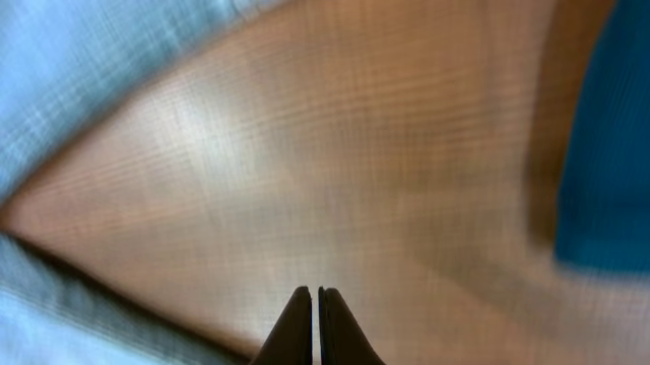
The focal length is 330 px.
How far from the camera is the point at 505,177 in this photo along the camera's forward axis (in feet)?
0.366

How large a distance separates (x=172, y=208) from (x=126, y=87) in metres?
0.060

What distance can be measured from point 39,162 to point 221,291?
12.8 centimetres

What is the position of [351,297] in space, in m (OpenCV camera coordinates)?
(0.013, 0.050, 0.140)

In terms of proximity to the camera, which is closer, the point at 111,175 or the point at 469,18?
the point at 469,18

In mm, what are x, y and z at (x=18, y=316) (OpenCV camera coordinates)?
(-208, 93, 224)

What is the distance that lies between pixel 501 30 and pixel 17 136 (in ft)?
0.788

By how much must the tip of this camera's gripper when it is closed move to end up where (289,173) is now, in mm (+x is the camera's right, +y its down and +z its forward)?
(-13, -38, 42)

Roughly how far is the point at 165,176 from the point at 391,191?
0.107 metres

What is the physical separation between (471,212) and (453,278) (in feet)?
0.089

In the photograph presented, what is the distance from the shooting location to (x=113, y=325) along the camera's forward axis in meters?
0.194

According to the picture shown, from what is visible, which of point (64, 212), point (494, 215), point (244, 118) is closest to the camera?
point (494, 215)

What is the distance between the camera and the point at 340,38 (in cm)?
11.8

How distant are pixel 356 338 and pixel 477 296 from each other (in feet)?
0.264

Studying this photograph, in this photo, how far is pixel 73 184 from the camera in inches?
7.02

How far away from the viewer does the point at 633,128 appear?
0.091 meters

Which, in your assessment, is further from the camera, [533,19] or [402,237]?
[402,237]

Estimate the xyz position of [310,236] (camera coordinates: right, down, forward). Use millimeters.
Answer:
(-5, 23, 140)

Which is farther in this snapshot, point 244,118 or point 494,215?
point 244,118

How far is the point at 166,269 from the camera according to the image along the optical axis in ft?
0.560

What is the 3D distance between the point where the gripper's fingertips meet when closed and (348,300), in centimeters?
5.1

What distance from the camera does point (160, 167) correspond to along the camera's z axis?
15.7 cm

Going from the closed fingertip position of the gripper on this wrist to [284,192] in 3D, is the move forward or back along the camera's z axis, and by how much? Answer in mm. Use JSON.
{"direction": "forward", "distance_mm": 44}

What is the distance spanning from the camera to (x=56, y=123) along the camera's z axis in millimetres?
170

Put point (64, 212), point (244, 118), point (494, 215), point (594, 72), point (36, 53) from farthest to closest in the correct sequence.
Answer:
1. point (64, 212)
2. point (36, 53)
3. point (244, 118)
4. point (494, 215)
5. point (594, 72)

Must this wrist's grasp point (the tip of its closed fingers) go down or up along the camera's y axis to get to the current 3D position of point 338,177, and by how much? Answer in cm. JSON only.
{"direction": "up", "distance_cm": 3.6}

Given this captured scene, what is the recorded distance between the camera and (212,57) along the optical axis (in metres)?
0.135
